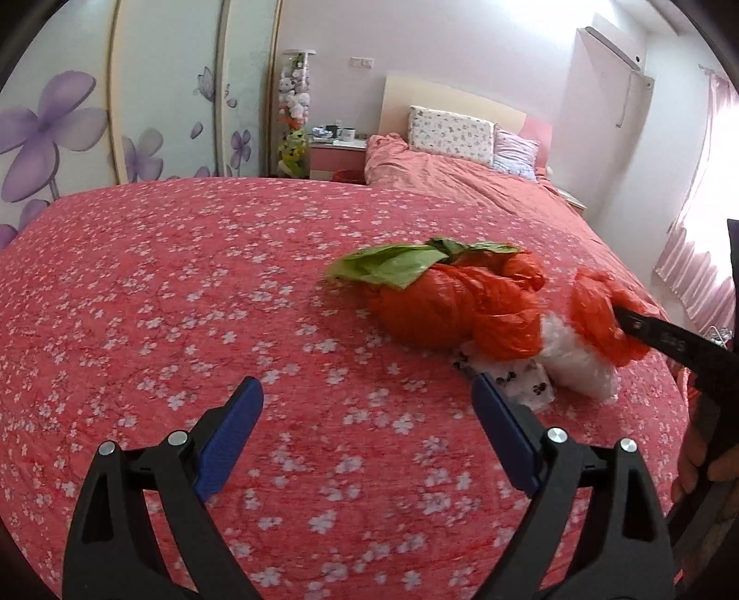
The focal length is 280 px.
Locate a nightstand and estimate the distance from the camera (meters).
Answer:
(337, 153), 1.804 meters

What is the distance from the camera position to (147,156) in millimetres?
753

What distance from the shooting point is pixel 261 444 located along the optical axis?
13.0 cm

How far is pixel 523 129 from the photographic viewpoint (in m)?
1.821

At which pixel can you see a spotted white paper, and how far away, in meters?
(517, 374), 0.170 meters

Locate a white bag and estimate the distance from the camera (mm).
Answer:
(578, 365), 161 mm

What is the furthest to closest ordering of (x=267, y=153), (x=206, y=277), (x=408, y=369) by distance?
(x=267, y=153) > (x=206, y=277) > (x=408, y=369)

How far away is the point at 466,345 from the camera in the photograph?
183 millimetres

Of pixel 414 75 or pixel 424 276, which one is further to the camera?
pixel 414 75

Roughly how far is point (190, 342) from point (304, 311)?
8.7 cm

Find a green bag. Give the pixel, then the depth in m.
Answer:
(393,266), 0.193 m

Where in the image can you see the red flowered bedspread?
[185, 323]

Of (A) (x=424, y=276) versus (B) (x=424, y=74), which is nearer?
(A) (x=424, y=276)

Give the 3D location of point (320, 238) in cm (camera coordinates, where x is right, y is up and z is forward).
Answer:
(-4.8, 6.5, 28.3)

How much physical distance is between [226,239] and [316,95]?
7.266ft

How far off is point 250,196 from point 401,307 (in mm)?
284

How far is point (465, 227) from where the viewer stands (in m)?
0.358

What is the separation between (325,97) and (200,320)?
2.320 metres

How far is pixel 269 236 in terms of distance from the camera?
27.5 centimetres

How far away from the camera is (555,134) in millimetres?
1871

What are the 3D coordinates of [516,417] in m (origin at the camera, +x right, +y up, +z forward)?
(0.048, -0.037, 0.077)

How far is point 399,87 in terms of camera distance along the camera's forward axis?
1702mm
